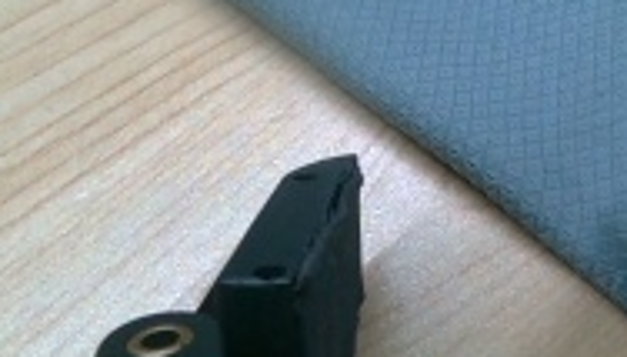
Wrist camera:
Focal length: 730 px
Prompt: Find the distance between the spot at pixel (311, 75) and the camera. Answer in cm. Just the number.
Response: 13.2

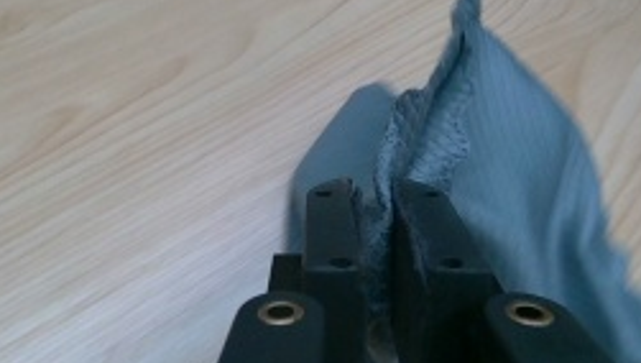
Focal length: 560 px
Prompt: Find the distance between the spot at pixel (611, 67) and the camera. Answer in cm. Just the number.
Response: 25.5

